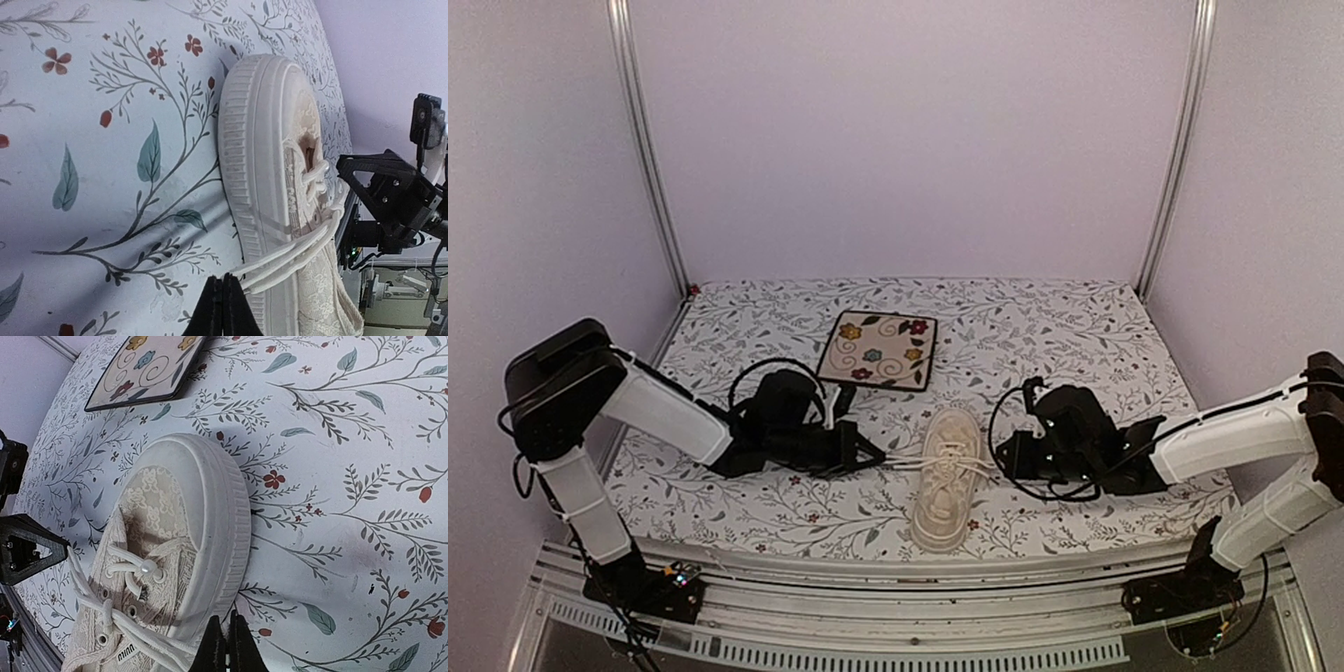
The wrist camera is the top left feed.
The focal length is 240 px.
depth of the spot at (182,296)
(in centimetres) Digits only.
12.3
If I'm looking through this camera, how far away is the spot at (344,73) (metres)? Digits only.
0.565
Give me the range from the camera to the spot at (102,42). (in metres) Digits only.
0.098
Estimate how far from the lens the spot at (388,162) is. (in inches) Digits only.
7.8
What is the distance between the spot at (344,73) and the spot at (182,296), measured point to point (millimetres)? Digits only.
657
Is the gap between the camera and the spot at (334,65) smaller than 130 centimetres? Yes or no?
yes
